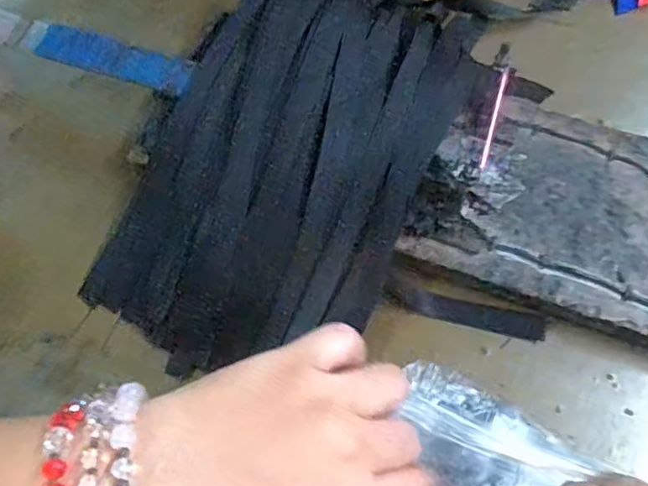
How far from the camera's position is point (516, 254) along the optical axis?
39.1cm

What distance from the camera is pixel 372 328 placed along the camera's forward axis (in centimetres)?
37.9

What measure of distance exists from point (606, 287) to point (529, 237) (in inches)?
2.15

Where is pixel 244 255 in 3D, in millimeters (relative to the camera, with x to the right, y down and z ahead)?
(-51, 8, 382)

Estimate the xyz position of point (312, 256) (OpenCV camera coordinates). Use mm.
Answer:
(-7, 8, 376)

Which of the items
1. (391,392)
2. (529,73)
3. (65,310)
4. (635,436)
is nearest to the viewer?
(391,392)

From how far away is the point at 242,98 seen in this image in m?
0.390

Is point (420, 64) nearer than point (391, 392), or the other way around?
point (391, 392)

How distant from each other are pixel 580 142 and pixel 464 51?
4.24 inches

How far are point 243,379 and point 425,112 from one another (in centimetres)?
22.1

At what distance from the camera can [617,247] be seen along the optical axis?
0.394 meters

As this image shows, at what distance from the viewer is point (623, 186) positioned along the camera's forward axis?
41.3 cm

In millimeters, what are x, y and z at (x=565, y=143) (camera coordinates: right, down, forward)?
(171, -71, 431)

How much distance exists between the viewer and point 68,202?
457 mm

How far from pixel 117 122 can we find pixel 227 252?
0.588 feet

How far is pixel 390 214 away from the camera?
0.373 metres

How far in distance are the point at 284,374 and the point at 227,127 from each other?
21.2 cm

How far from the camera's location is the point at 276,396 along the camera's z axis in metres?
0.223

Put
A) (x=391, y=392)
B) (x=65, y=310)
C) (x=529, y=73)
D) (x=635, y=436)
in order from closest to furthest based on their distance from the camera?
1. (x=391, y=392)
2. (x=635, y=436)
3. (x=65, y=310)
4. (x=529, y=73)

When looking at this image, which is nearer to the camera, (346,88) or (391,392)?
(391,392)

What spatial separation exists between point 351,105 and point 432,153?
0.191ft

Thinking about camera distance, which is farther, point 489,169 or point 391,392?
point 489,169

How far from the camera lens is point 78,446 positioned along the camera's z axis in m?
0.196
